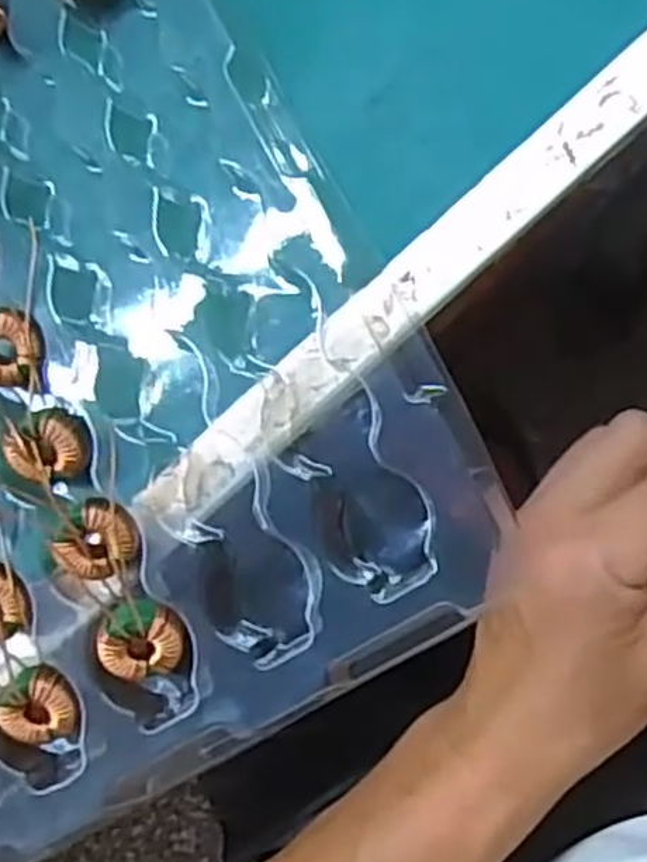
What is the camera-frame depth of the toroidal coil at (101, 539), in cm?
24.6
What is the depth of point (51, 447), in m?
0.247
